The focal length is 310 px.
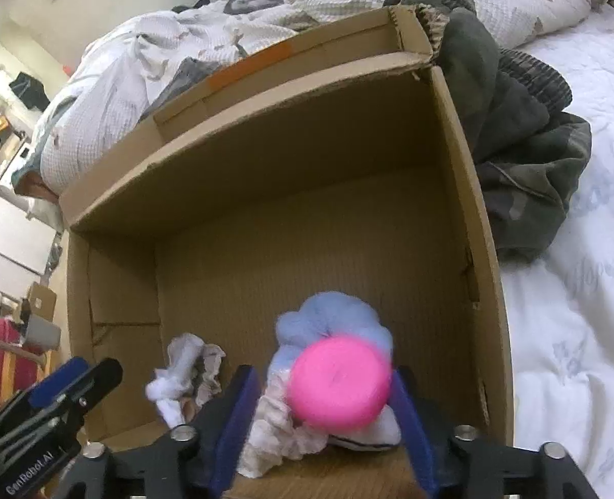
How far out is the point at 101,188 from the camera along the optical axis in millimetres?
254

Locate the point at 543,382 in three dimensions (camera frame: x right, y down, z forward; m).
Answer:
(0.155, 0.081, 0.149)

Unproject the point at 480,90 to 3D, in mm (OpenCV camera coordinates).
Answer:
(109, -108, 163)

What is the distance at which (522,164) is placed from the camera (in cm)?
16.7

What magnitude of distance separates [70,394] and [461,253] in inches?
9.40

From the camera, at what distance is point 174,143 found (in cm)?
17.4

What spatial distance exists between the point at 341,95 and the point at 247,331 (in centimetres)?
18.4

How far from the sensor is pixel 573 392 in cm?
13.4

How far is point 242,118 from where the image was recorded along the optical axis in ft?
0.465

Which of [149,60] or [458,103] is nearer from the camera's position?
[458,103]

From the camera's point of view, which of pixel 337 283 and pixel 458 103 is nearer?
pixel 458 103

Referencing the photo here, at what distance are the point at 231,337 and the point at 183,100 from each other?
0.268 metres

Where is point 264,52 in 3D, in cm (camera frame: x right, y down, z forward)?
(-4.5, -20.2, 27.2)

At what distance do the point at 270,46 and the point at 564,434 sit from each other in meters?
0.405

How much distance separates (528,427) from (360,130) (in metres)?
0.208

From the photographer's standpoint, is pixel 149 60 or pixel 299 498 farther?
pixel 149 60

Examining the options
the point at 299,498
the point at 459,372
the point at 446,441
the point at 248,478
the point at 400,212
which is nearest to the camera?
the point at 446,441

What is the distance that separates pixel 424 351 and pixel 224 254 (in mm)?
178

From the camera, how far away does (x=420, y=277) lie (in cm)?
19.3

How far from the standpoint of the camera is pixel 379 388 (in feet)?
0.375

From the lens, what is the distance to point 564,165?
0.146m

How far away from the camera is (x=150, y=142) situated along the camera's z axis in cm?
32.4

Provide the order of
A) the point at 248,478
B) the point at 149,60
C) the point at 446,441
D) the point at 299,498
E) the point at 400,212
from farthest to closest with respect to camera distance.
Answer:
the point at 149,60 > the point at 400,212 > the point at 248,478 > the point at 299,498 > the point at 446,441
